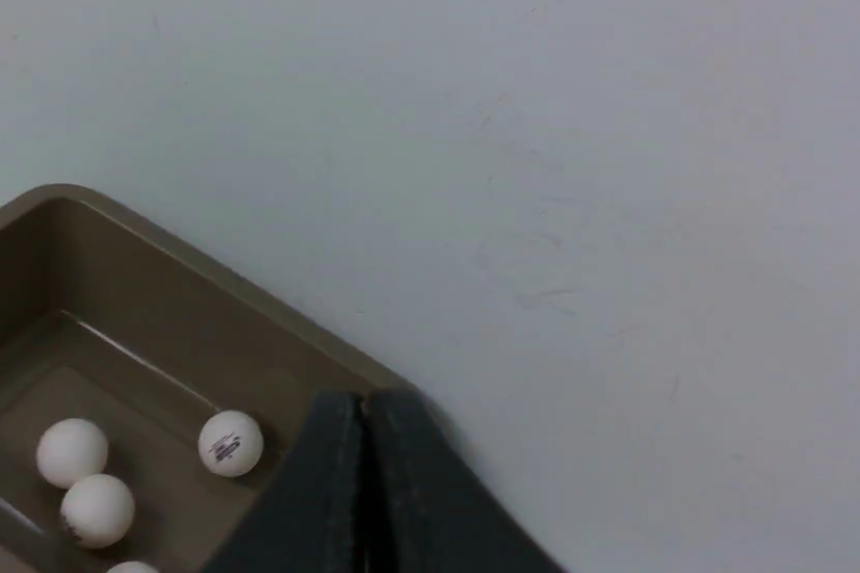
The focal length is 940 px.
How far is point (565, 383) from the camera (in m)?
0.529
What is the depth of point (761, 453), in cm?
48.8
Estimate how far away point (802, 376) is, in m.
0.450
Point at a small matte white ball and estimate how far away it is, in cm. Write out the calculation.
Pixel: (72, 446)
Edge pixels: (56, 423), (84, 476)
Size in the image = √((84 − 56)² + (476 − 423)²) = 60 px
Physical size ≈ 3.5 cm
Distance from the camera = focal length × physical size / size in the image = 940 × 3.5 / 60 = 54.8 cm
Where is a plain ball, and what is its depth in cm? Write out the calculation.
Pixel: (100, 501)
Edge pixels: (73, 485), (123, 534)
Size in the image = √((123 − 73)² + (534 − 485)²) = 70 px
Physical size ≈ 3.9 cm
Distance from the camera = focal length × physical size / size in the image = 940 × 3.9 / 70 = 52.4 cm
